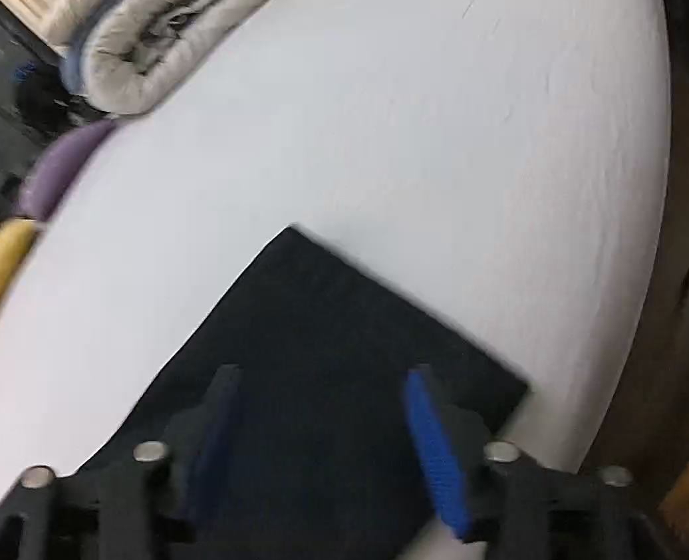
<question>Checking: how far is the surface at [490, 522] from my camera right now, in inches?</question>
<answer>2.5in.</answer>
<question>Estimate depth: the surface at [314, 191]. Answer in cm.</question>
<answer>29.8cm.</answer>
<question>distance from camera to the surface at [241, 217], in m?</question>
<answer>0.335m.</answer>
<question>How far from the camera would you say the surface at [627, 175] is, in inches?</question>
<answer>6.7in.</answer>
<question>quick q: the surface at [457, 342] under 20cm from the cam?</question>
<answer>Yes.</answer>
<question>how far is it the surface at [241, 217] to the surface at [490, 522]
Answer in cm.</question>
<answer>31.0cm.</answer>
